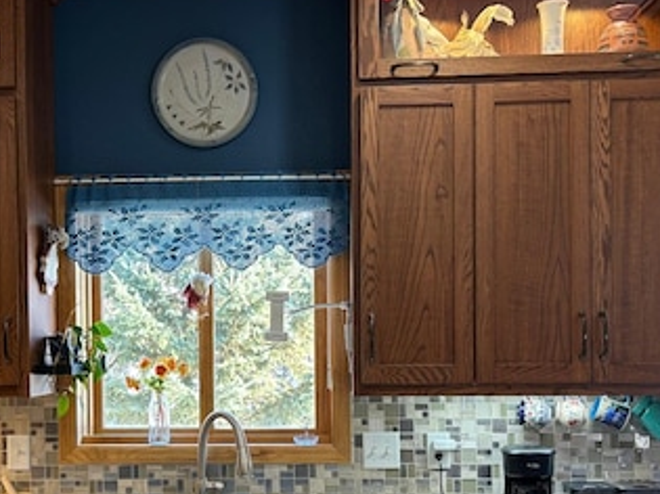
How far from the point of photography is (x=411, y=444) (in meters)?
3.07

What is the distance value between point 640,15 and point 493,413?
1.29m

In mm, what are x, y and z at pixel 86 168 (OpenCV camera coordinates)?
(-813, -262, 3184)

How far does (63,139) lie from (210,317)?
77cm

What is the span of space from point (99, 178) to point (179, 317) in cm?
52

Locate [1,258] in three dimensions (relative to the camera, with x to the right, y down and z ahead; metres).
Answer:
(-0.98, 0.03, 2.80)

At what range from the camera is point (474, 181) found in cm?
284

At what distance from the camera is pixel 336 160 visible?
3.18 metres

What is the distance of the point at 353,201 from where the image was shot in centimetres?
284

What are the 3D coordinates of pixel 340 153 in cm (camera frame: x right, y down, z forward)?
(3, -30, 319)

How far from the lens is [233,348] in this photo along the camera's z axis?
125 inches

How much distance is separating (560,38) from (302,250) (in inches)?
39.2

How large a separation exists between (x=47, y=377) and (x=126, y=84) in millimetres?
1009

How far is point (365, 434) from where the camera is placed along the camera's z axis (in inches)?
121

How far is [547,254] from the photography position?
9.25ft

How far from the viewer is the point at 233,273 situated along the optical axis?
320cm

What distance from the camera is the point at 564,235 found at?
2828 millimetres

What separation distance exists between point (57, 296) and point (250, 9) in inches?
44.8
